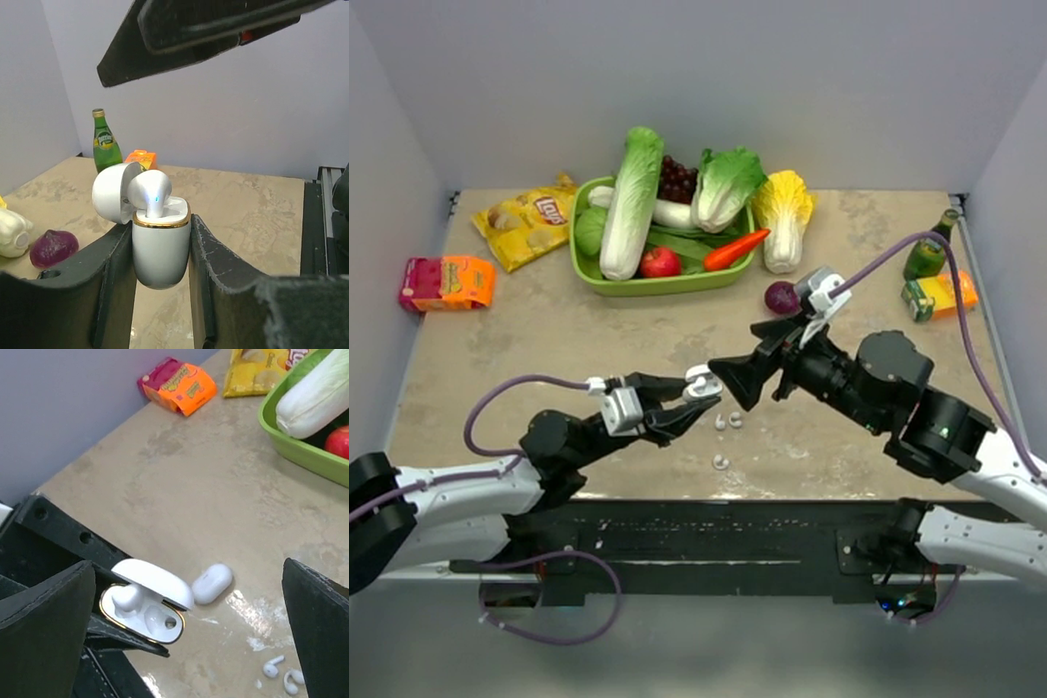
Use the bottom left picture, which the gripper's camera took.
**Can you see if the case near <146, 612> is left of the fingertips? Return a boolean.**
true

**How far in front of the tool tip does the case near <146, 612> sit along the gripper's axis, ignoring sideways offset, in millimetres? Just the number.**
8

